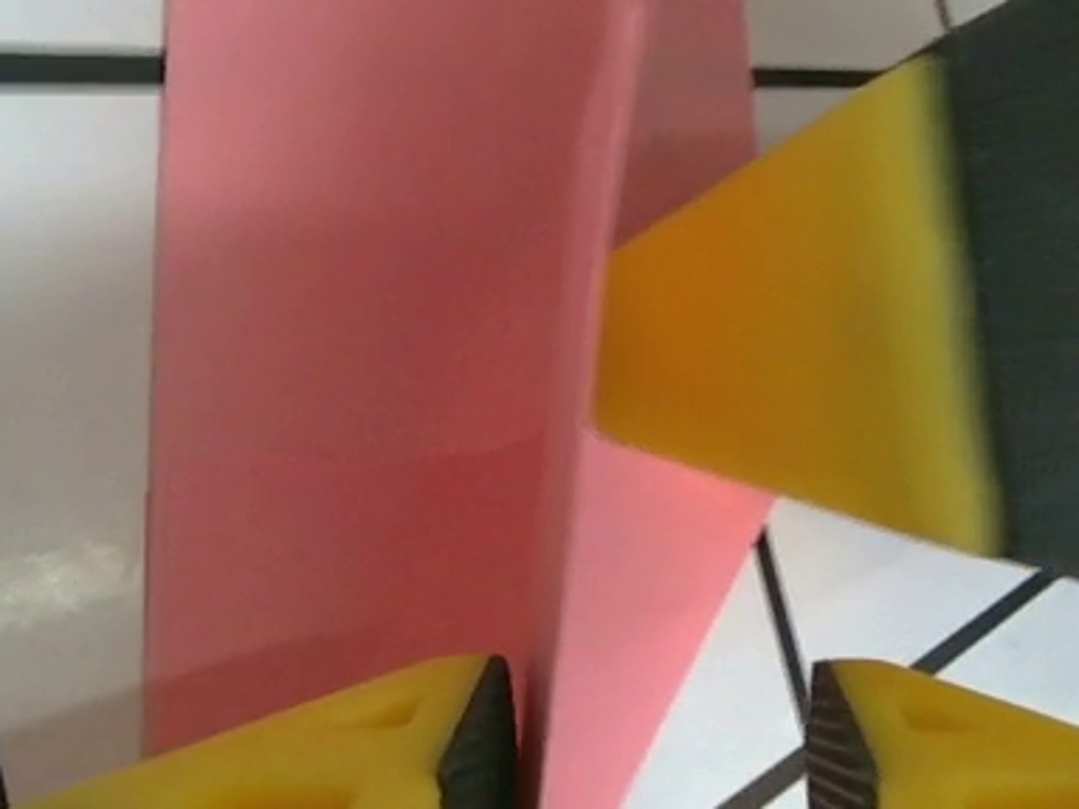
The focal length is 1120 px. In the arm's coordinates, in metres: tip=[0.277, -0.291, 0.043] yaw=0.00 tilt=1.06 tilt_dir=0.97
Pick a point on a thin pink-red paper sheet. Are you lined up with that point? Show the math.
Thin pink-red paper sheet: at (460, 35)
Going straight down, the gripper lands at: (423, 706)
Offset right in the picture ≈ -0.003 m
Offset up in the picture ≈ 0.079 m
Picture right, in the arm's axes = (cos(yaw), sin(yaw)) = (cos(0.00), sin(0.00)) = (1.000, 0.000)
Picture up, in the arm's axes = (-sin(yaw), cos(yaw)) = (0.000, 1.000)
Move = offset right * picture right + offset up * picture up = -0.003 * (1.000, 0.000) + 0.079 * (0.000, 1.000) = (-0.003, 0.079) m
Goal = tip + move = (0.277, -0.291) + (-0.003, 0.079) = (0.274, -0.212) m
Length of the move = sqrt((-0.003)^2 + 0.079^2) = 0.079 m
Lined up (within 0.02 m)? 0.079 >= 0.02, so no
